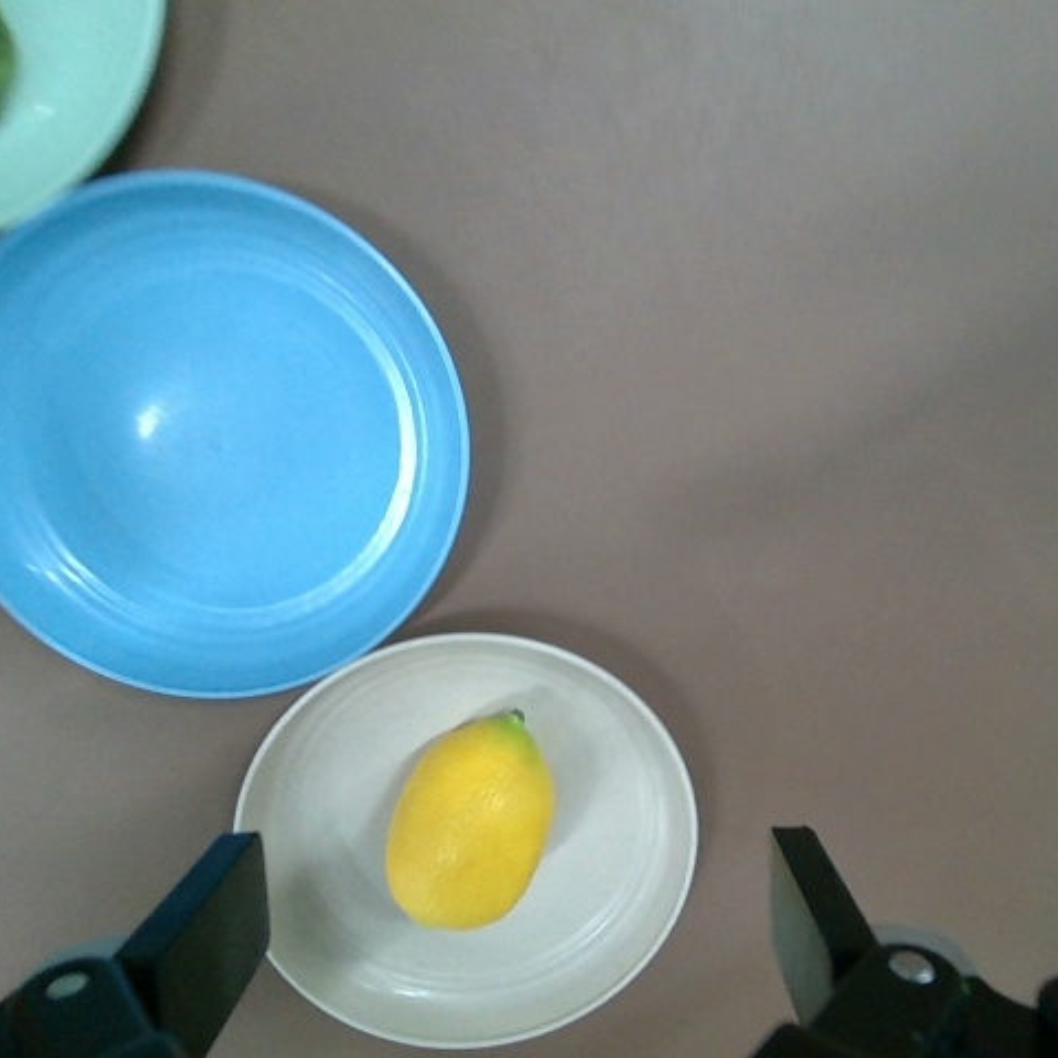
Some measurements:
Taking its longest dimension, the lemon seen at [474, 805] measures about 8 cm.
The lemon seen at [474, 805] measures 6 cm across.
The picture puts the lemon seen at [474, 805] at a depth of 31 cm.
